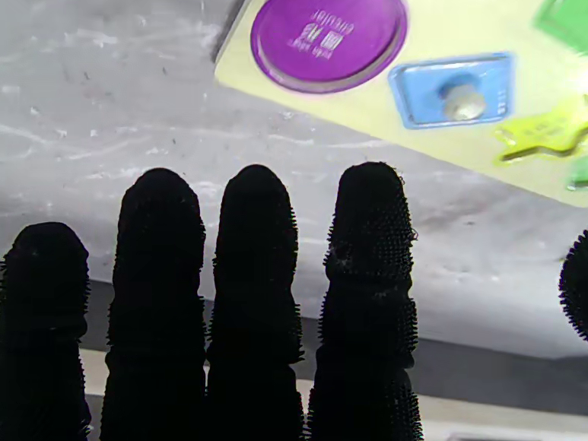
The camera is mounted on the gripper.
### Which of these is closer to the viewer: pixel (x=506, y=226) or pixel (x=397, y=363)?
Pixel (x=397, y=363).

### Between pixel (x=262, y=102) and pixel (x=551, y=271), how far is it? Roughly is fine.
~319 millimeters.

### Is pixel (x=551, y=271) out past 300 millimeters from the camera? Reply YES or NO.
YES.

### Compute the depth of pixel (x=262, y=102) in camera coordinates. Roughly is fine.
~171 millimeters.

### Is pixel (x=494, y=7) nearer the camera than pixel (x=175, y=87) is? Reply YES or NO.
YES.

### depth from camera for pixel (x=211, y=87)
Roughly is fine.
~162 millimeters.

